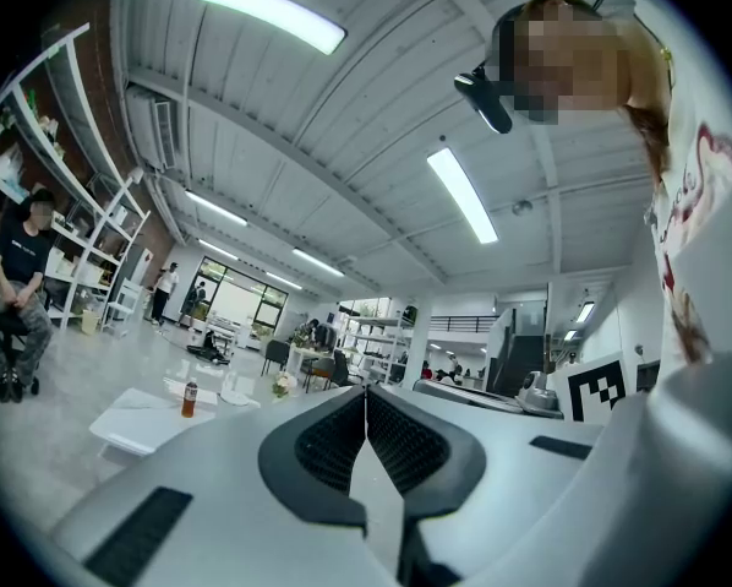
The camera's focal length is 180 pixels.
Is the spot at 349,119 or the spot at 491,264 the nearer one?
the spot at 349,119

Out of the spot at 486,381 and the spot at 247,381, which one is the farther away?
the spot at 486,381

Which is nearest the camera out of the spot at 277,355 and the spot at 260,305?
the spot at 277,355

